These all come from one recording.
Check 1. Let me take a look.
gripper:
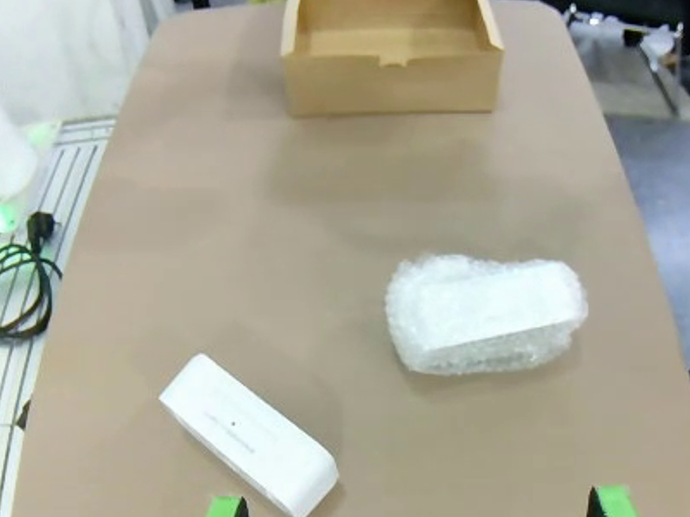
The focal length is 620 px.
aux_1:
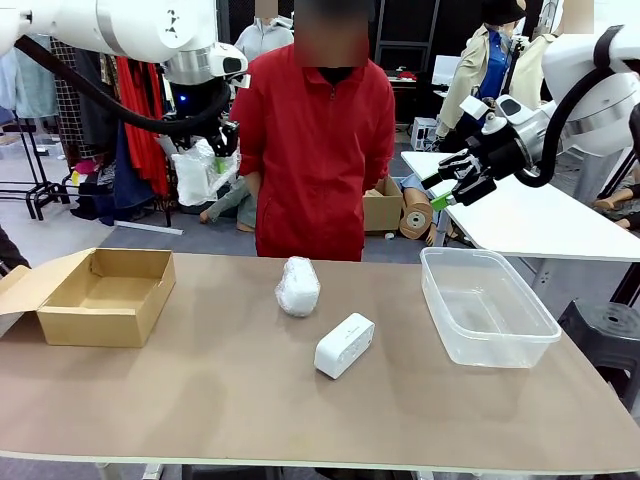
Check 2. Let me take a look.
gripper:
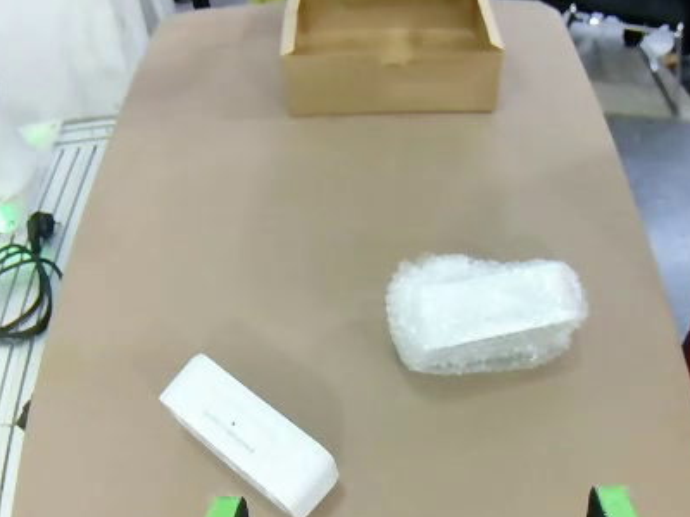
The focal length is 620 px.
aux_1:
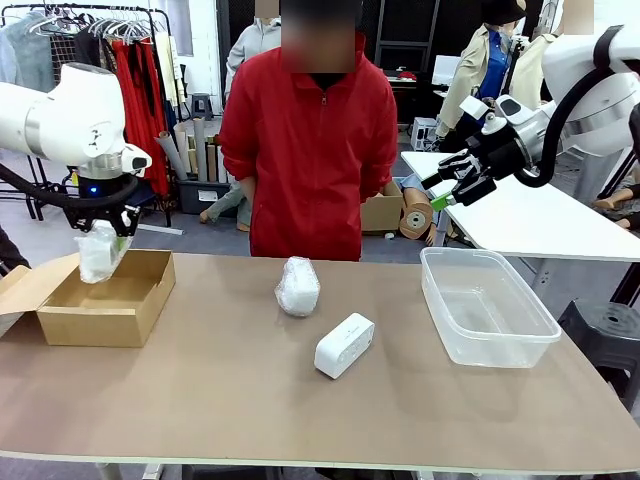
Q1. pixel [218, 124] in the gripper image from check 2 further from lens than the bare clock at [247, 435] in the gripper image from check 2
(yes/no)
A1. Yes.

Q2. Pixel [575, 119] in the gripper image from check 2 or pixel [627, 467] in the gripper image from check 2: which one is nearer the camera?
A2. pixel [627, 467] in the gripper image from check 2

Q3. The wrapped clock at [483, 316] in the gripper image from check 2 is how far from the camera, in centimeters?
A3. 45.3

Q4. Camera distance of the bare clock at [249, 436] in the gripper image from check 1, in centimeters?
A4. 41.5

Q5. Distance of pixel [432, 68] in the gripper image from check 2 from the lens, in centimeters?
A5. 66.8

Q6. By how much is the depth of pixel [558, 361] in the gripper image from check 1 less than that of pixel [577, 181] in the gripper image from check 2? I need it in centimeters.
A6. 13.0

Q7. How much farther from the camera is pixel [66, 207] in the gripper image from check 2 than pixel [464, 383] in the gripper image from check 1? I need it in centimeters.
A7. 34.7

